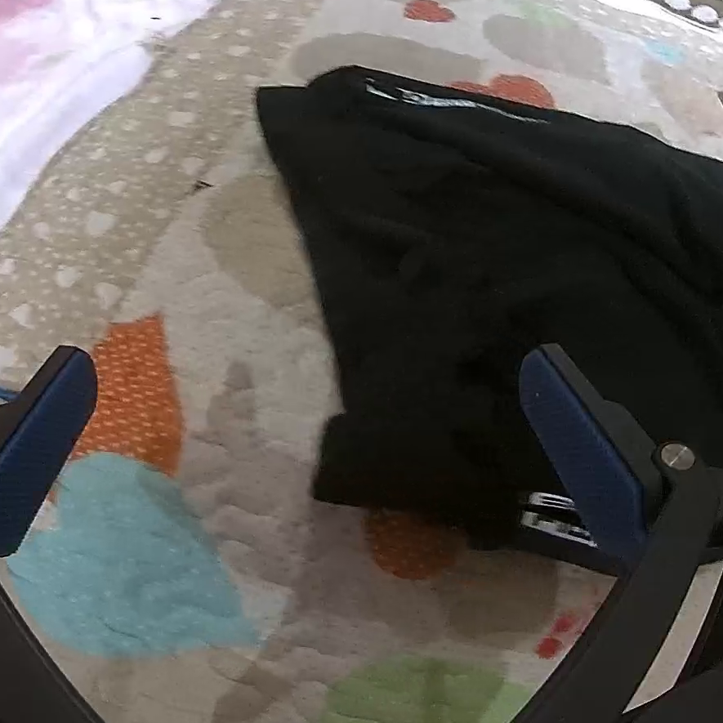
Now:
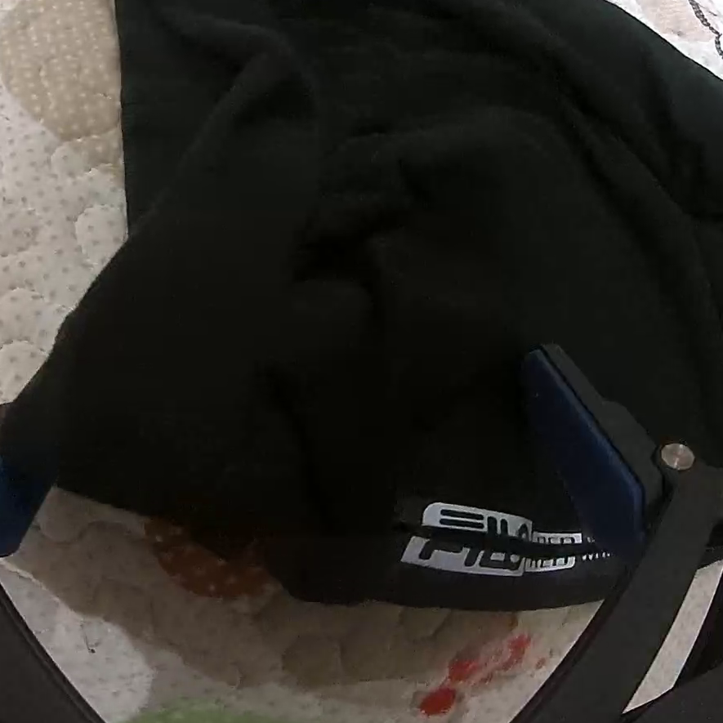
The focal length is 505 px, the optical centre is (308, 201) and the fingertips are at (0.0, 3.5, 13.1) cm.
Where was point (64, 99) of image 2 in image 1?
[271, 279]
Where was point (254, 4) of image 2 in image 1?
[393, 206]
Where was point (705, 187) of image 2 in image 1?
[721, 277]
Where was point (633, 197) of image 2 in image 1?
[667, 299]
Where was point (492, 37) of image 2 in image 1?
[556, 197]
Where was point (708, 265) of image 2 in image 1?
out of view
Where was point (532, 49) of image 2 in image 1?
[585, 201]
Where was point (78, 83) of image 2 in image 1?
[278, 267]
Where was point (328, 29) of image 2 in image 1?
[443, 209]
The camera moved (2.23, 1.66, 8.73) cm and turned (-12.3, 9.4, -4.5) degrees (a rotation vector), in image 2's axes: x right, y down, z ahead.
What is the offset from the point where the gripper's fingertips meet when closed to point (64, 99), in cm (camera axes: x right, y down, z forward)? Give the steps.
In image 1: (271, 279)
Lens distortion: too large to triangulate
Estimated depth ≈ 15.1 cm
Right of the camera ≈ -8.1 cm
Down from the camera ≈ -3.4 cm
Offset = (right, down, depth) - fingertips = (-8.1, -3.4, 15.1) - (0.0, 3.5, 13.1) = (-8.1, -6.9, 2.0) cm
Between the fingers? no
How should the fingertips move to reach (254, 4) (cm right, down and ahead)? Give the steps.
In image 1: (393, 206)
Lens distortion: too large to triangulate
Estimated depth ≈ 17.5 cm
Right of the camera ≈ -2.0 cm
Down from the camera ≈ -7.3 cm
Offset = (right, down, depth) - fingertips = (-2.0, -7.3, 17.5) - (0.0, 3.5, 13.1) = (-2.0, -10.8, 4.4) cm
Between the fingers? no
